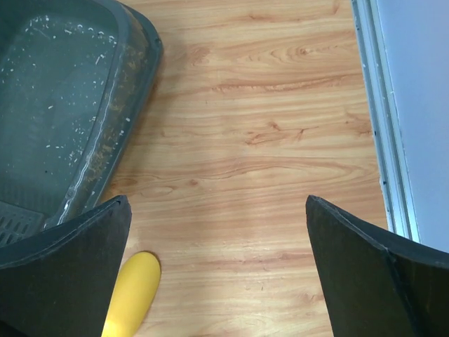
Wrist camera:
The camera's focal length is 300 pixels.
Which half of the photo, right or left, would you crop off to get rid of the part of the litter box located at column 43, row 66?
left
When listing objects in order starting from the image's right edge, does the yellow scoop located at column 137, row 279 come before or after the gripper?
after
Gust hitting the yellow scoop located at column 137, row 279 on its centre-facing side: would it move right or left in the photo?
left
